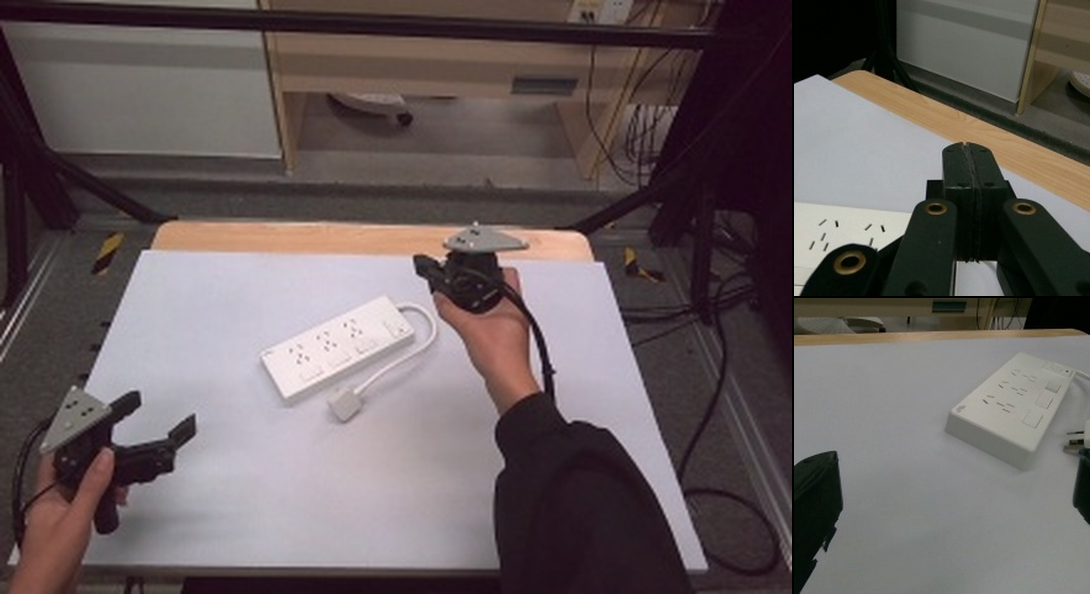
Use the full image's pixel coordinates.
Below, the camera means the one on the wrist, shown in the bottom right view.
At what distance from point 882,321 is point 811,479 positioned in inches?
83.60

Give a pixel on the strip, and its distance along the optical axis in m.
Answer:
(1010,408), 0.276 m

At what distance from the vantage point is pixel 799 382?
0.962 feet

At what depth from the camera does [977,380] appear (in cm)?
36.4

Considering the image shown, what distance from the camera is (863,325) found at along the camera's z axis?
190.4 centimetres

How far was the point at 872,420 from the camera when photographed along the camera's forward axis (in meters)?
0.264

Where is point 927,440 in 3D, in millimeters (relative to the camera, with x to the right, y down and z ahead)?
(-14, -5, 255)

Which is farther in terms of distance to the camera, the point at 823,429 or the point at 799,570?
the point at 823,429

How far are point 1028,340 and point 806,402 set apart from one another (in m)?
0.429

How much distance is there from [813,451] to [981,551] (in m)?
0.156

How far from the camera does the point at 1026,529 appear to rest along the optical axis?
199mm

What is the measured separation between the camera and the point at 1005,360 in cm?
42.9

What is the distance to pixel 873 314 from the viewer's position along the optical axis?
137.4cm

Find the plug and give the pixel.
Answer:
(1086,434)

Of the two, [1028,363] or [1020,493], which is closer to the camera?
[1020,493]

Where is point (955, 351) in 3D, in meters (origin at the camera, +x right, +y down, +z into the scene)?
(0.020, -0.149, 0.424)

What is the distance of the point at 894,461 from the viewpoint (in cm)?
22.7

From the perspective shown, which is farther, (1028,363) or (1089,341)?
(1089,341)

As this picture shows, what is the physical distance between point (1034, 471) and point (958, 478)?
7.4 cm
